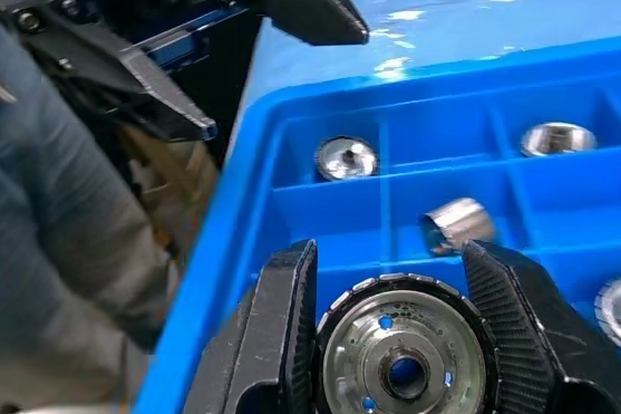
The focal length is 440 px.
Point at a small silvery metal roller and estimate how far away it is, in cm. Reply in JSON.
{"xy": [462, 220], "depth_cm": 17.7}
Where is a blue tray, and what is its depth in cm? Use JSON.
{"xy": [608, 212], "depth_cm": 18.5}
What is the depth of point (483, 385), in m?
0.077
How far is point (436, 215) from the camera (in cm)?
18.3
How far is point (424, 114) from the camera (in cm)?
20.7
